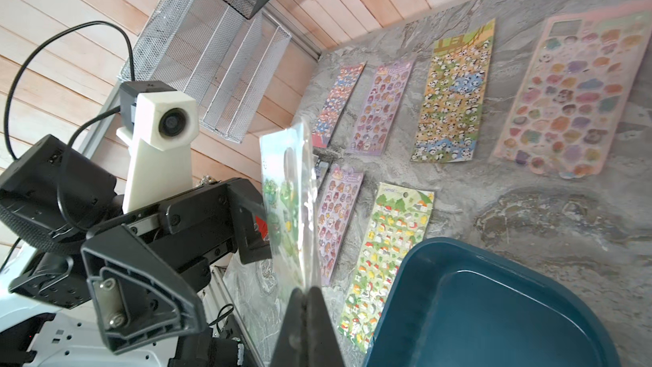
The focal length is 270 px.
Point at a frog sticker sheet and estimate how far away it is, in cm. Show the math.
Position in the image: (568, 107)
Endpoints: (542, 173), (608, 7)
Span in pixels = √((608 - 542)² + (173 - 7)²) = 179 px
Real span ≈ 19.5 cm
Depth = focal length · real span / span in pixels = 270 · 19.5 / 179 = 29.4 cm
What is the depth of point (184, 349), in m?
0.46
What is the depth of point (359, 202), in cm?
49.1
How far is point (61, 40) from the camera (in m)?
0.62
